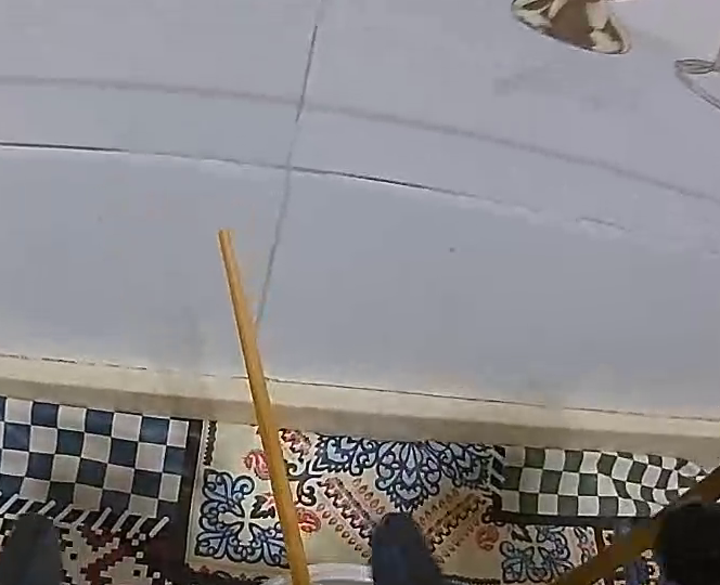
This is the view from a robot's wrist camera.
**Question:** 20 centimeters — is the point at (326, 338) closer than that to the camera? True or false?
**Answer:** False.

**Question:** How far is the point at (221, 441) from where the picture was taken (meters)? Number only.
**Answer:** 0.339

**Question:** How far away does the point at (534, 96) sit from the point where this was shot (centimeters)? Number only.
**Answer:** 26.0

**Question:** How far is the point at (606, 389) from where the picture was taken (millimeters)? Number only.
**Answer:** 393

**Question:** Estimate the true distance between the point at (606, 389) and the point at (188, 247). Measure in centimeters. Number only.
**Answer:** 26.5

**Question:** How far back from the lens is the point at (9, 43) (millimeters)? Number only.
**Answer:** 212

